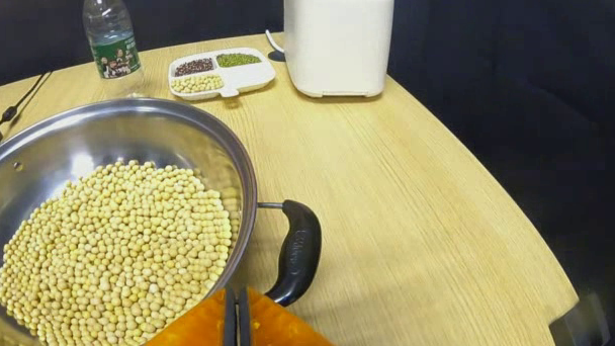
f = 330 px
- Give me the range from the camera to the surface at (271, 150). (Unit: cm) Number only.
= 33.7
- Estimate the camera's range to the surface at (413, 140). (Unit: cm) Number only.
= 35.6
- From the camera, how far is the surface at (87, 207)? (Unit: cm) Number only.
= 23.7
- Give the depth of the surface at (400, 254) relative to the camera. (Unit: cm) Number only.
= 24.2
